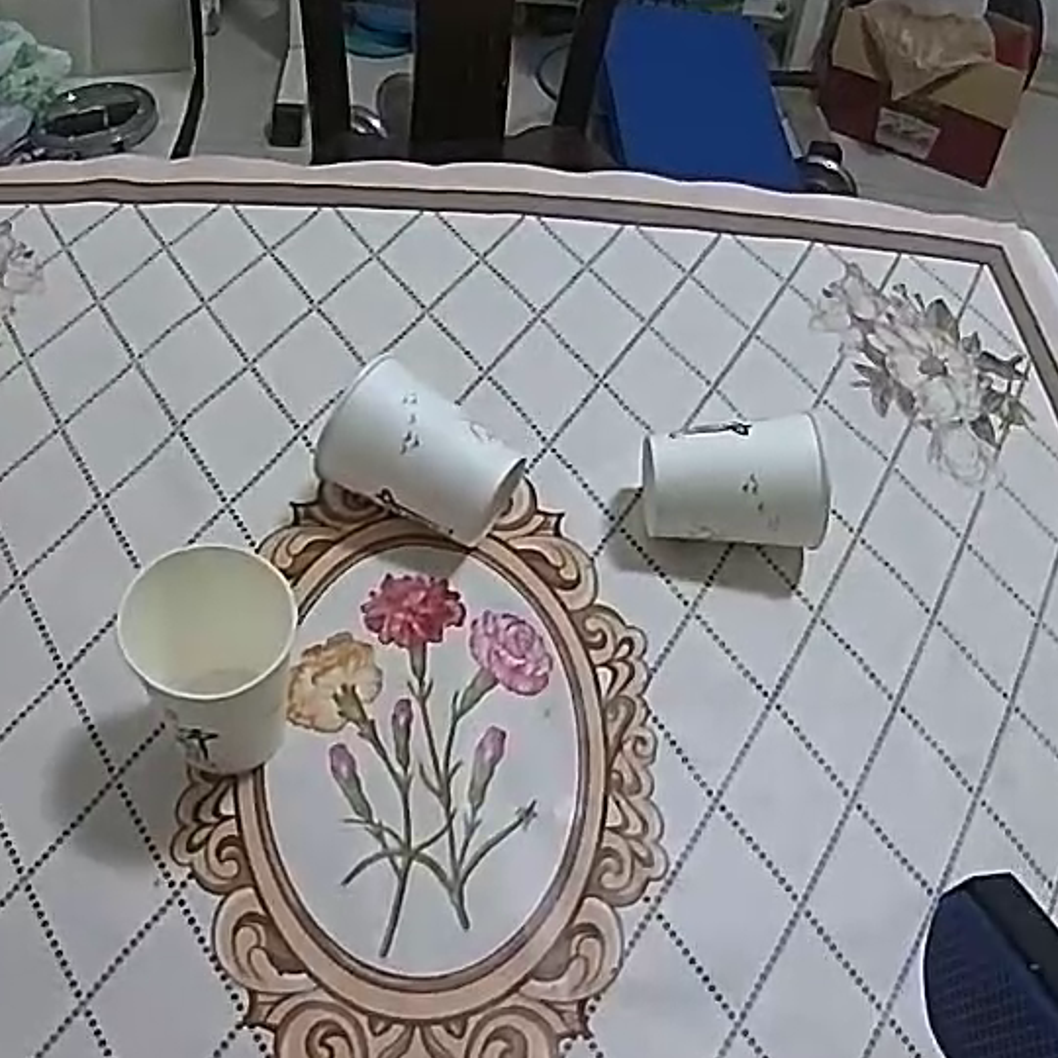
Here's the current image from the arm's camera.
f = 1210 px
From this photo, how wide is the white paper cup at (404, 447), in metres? Maybe 0.060 metres.
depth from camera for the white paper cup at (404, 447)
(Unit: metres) I'd say 0.584 metres.
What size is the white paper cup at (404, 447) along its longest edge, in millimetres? I'd put the white paper cup at (404, 447) at 96 millimetres.
